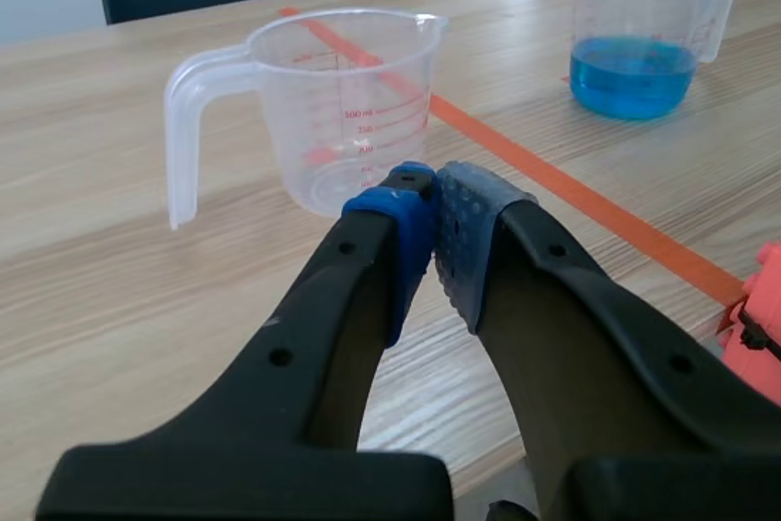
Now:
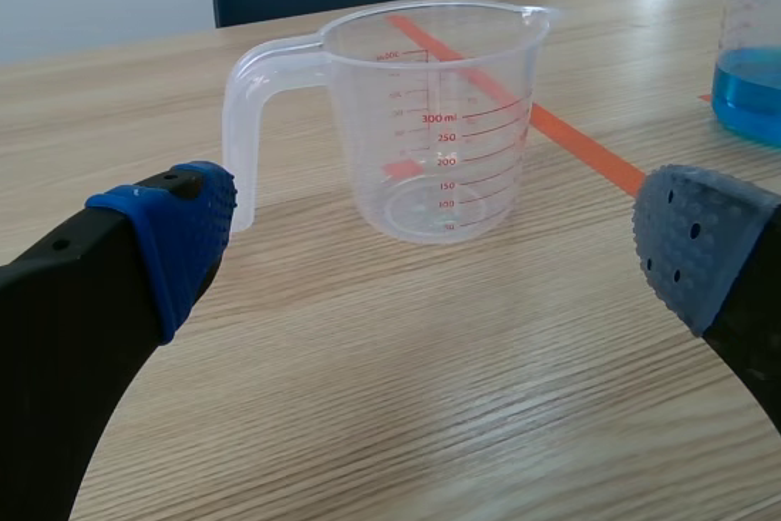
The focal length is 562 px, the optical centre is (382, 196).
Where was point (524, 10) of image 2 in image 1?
[418, 18]
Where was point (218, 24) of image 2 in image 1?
[109, 21]
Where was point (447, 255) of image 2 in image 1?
hidden
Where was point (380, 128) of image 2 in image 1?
[308, 124]
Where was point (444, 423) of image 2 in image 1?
[385, 354]
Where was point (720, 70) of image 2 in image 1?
[574, 58]
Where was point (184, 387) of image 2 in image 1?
[162, 358]
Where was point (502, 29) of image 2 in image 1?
[400, 33]
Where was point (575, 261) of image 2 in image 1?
hidden
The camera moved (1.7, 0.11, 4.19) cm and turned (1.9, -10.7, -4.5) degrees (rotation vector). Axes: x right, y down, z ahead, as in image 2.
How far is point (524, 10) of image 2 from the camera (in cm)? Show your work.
In image 1: (418, 18)
Lens distortion: small
Without the rotation = (418, 18) rotated by (-1.9, 10.7, 4.5) degrees = (539, 41)
Disparity in y = 41 - 10 = 31 px
Pixels from centre = 41 - 196 = -155 px
Depth = (focal length · move down - pixels from centre · move ahead) / disparity = (562 · 0.11 - (-155) · 4.19) / 31 = (61.82 - (-649.45)) / 31 = 711.27 / 31 = 22.9 cm
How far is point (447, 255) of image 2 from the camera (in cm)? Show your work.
In image 1: hidden, so can't triangulate
Depth by eye ≈ 23.8 cm
